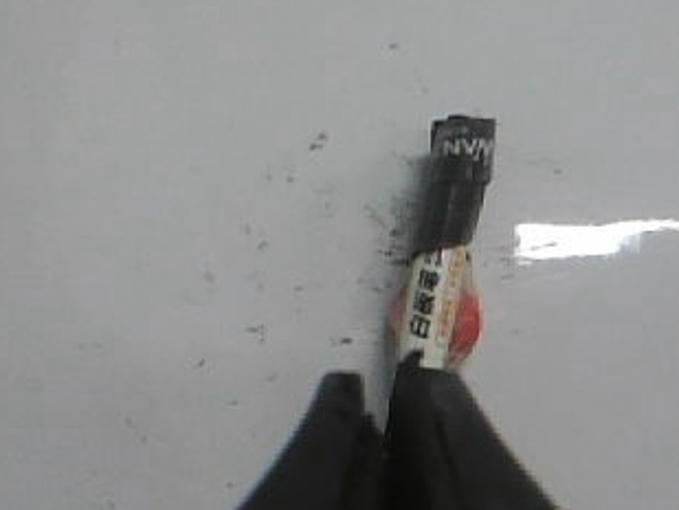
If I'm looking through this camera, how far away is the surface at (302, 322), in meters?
About 0.368 m.
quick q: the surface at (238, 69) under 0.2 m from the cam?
no
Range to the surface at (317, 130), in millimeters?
Roughly 369 mm from the viewpoint.
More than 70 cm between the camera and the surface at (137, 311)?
no
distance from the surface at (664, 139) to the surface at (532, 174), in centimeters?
Approximately 4.5 cm.
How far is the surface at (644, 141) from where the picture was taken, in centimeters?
Roughly 35.5 cm from the viewpoint.
